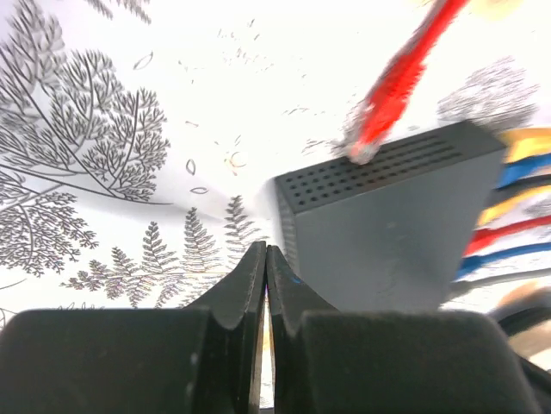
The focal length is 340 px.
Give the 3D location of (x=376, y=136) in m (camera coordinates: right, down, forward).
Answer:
(0.044, -0.030, 0.138)

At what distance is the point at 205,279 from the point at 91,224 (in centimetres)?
6.6

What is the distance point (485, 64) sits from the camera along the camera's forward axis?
14.0 centimetres

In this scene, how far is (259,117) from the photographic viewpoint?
0.413ft

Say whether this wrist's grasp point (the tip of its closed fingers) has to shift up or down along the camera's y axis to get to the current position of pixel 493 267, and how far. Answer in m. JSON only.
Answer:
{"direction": "down", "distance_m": 0.031}

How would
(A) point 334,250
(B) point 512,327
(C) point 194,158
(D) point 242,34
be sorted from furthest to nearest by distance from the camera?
(B) point 512,327, (A) point 334,250, (C) point 194,158, (D) point 242,34

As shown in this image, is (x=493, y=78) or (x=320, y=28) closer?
(x=320, y=28)

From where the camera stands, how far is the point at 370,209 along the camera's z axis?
0.141m

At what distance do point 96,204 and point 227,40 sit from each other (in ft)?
0.255

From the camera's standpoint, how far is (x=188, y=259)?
6.48 inches

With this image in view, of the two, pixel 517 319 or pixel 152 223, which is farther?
pixel 517 319

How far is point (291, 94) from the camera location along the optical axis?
123mm

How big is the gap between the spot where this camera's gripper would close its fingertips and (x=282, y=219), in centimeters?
1.8

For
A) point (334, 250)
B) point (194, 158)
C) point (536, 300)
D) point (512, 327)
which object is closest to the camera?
point (194, 158)

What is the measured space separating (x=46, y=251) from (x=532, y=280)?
0.411 m

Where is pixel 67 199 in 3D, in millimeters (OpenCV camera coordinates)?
(-75, -4, 124)

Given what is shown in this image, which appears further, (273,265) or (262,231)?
(262,231)

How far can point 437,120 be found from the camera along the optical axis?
0.153m

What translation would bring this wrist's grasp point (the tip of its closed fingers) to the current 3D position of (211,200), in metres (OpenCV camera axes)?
(-0.023, -0.022, -0.005)

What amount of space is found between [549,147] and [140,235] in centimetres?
19.0

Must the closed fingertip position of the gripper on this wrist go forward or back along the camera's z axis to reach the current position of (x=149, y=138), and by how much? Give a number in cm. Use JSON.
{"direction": "back", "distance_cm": 3.1}

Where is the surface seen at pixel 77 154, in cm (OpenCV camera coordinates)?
(-6.5, -1.9, 11.4)

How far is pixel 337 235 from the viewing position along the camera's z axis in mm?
145

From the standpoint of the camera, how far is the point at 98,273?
15.3cm

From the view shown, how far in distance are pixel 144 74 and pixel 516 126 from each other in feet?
0.592

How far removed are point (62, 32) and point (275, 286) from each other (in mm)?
91

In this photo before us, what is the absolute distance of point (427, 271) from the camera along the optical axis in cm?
19.1
